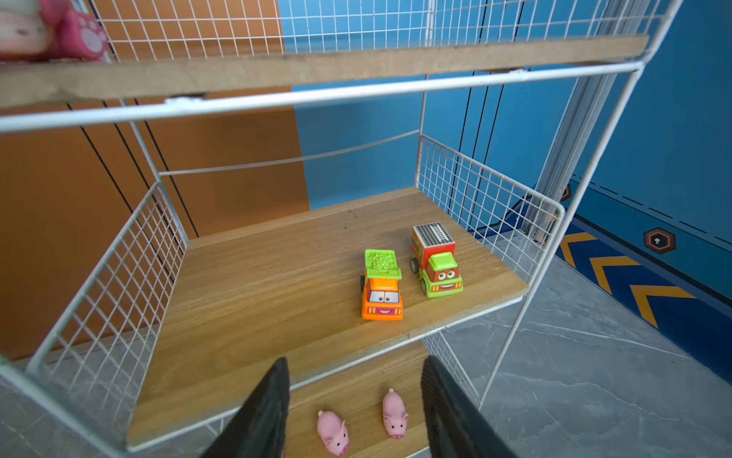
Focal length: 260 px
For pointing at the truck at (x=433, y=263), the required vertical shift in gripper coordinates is down.
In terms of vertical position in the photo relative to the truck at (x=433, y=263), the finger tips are further down.
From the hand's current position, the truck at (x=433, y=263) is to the right.
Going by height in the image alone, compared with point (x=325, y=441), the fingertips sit higher.
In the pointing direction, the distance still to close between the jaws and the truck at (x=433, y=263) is 103 mm.
